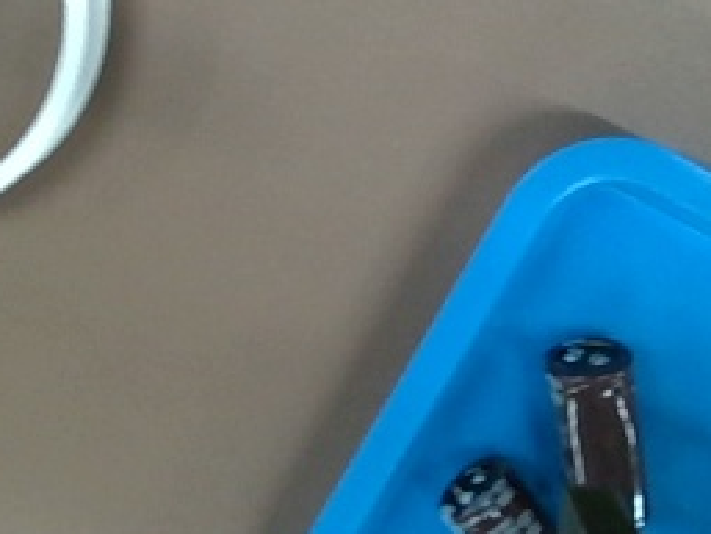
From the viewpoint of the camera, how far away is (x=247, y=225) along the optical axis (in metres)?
0.38

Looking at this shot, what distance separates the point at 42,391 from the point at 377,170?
0.16m

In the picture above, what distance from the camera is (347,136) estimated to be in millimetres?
369

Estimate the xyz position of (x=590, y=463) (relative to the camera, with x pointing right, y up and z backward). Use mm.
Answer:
(77, -64, -368)

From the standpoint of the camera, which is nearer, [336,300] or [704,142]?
[704,142]

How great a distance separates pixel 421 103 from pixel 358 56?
27 mm

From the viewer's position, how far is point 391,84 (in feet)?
1.18

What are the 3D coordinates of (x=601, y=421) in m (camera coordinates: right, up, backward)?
(0.080, -0.050, -0.364)

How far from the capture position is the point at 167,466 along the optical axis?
42.3 centimetres

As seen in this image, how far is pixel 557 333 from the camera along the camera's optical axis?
38.3cm

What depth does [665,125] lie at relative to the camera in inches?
14.02

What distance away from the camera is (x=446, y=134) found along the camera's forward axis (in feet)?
1.20

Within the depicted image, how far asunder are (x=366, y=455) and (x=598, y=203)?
0.381ft

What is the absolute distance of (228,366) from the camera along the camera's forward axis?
1.329ft

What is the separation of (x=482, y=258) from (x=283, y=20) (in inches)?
4.08

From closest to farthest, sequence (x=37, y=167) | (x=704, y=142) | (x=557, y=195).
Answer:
1. (x=557, y=195)
2. (x=704, y=142)
3. (x=37, y=167)

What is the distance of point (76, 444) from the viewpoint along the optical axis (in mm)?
425

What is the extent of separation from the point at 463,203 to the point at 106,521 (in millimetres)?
194

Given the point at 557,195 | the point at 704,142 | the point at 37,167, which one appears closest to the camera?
the point at 557,195

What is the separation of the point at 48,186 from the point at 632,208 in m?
0.21

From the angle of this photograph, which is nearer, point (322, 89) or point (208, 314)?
point (322, 89)

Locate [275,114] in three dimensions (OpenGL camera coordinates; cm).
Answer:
(-2.8, 5.3, -36.9)

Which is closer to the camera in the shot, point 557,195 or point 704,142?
point 557,195
